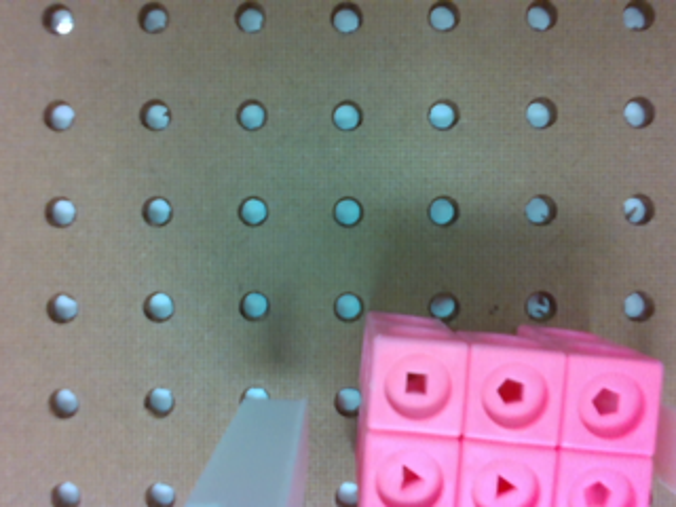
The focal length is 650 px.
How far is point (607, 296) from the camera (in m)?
0.171
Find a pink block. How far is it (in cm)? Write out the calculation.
Pixel: (501, 476)
Endpoints: (461, 473), (552, 479)
Size in pixels = √((552 − 461)² + (479 − 473)²) = 91 px
Actual size ≈ 1.9 cm
Distance from the camera = focal length × actual size ÷ size in pixels = 650 × 1.9 ÷ 91 = 13.6 cm
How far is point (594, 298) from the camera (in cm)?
17.1
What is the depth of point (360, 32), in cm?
16.9
